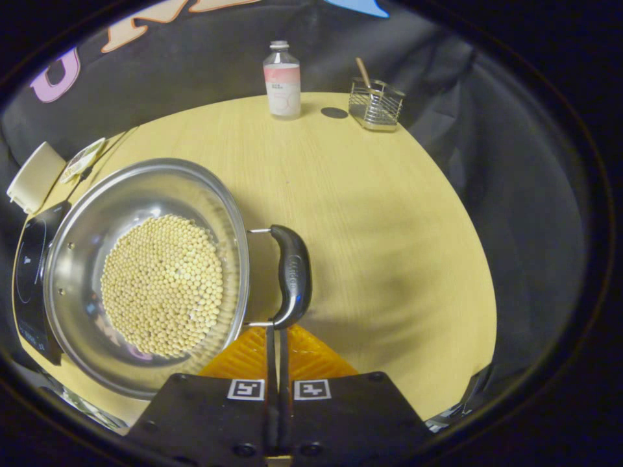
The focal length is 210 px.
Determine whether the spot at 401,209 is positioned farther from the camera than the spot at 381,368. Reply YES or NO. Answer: YES
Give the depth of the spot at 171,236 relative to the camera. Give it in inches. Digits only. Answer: 8.1
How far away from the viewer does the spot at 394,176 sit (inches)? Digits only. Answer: 11.0
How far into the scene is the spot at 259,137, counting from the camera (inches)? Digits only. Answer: 12.1
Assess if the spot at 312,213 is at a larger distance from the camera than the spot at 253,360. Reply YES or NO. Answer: YES
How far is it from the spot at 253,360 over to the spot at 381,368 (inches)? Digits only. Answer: 5.9
